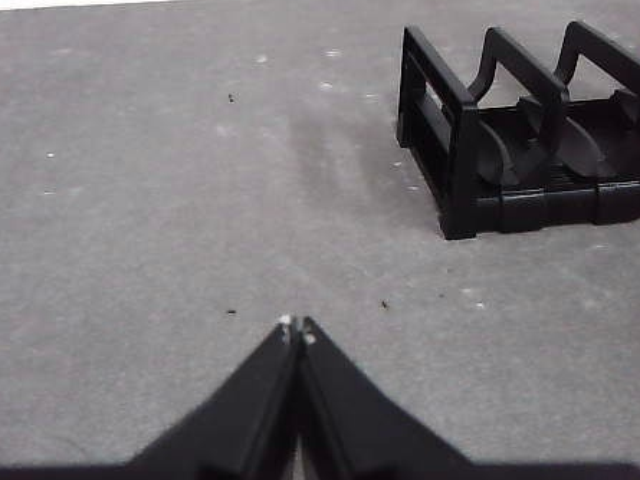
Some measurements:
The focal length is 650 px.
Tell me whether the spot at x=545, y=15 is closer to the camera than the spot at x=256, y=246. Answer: no
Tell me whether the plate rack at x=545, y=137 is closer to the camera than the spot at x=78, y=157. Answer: yes
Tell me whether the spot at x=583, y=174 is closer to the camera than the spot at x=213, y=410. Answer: no
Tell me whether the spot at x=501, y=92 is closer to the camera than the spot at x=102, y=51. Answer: yes
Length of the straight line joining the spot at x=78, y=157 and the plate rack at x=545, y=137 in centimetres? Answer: 29.2 cm
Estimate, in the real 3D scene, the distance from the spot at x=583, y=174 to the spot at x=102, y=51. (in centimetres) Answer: 43.6 cm
